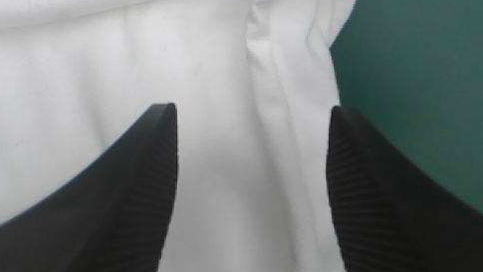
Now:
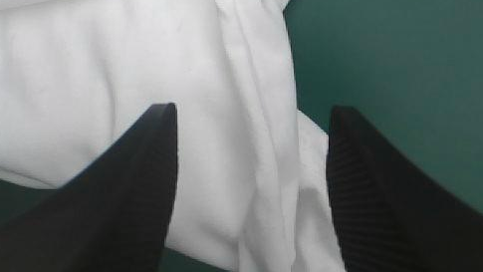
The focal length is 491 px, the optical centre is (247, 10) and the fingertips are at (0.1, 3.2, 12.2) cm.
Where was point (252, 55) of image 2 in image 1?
[291, 116]
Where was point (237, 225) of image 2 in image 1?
out of view
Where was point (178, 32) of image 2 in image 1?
[195, 77]
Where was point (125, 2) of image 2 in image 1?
[127, 32]
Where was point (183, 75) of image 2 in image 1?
[199, 131]
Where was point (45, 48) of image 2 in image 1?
[23, 87]
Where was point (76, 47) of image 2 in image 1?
[62, 89]
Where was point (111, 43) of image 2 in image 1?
[106, 86]
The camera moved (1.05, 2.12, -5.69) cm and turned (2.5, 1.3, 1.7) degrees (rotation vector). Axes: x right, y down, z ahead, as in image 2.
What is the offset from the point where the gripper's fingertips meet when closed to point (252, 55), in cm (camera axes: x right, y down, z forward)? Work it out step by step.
In image 1: (291, 116)
Lens distortion: small
Without the rotation = (291, 116) rotated by (-2.5, -1.3, -1.7) degrees = (284, 137)
Shift in y = 137 − 55 = 82 px
Pixels from centre = 137 − 10 = 127 px
Depth = (focal length × move down − pixels from centre × move ahead) ÷ shift = (491 × 2.12 − 127 × (-5.69)) ÷ 82 = (1040.92 − (-722.63)) ÷ 82 = 1763.55 ÷ 82 = 21.5 cm
Right of the camera = (x − centre x) × depth ÷ focal length = (252 − 247) × 21.5 ÷ 491 = 0.2 cm
Down from the camera = (y − centre y) × depth ÷ focal length = (55 − 10) × 21.5 ÷ 491 = 2.0 cm
Offset = (right, down, depth) − fingertips = (0.2, 2.0, 21.5) − (0.1, 3.2, 12.2) = (0.1, -1.2, 9.3) cm
Between the fingers? no
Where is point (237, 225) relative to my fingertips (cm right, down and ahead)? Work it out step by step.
In image 1: out of view, so can't triangulate
Depth by eye ≈ 22.2 cm
Right of the camera = (x − centre x) × depth ÷ focal length = (237 − 247) × 22.2 ÷ 491 = -0.5 cm
Down from the camera = (y − centre y) × depth ÷ focal length = (225 − 10) × 22.2 ÷ 491 = 9.7 cm
Offset = (right, down, depth) − fingertips = (-0.5, 9.7, 22.2) − (0.1, 3.2, 12.2) = (-0.6, 6.5, 10.0) cm
Between the fingers? no
